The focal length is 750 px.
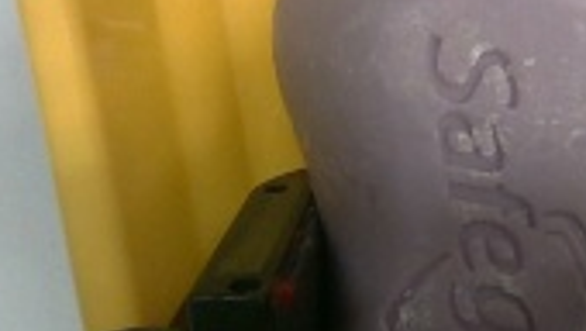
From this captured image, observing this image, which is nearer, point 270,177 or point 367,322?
point 367,322

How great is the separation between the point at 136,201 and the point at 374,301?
0.032 metres

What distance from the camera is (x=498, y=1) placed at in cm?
6.7

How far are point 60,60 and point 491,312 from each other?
0.168 ft

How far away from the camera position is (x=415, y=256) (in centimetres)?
6.9

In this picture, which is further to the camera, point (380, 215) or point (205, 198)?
point (205, 198)

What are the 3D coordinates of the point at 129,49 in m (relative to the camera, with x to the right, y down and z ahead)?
(-0.018, -0.013, 0.092)

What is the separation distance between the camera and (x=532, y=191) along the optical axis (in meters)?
0.065

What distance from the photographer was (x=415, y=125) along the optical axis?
6.8 centimetres

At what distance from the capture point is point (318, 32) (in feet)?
0.242

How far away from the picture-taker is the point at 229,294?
0.068 meters

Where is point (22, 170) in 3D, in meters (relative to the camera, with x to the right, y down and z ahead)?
(-0.041, 0.001, 0.123)

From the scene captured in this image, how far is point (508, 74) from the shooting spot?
0.066 meters

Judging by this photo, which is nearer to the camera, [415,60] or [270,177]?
[415,60]

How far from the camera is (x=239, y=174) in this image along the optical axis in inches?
4.18

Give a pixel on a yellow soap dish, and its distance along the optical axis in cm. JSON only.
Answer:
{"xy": [84, 53], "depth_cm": 8.4}
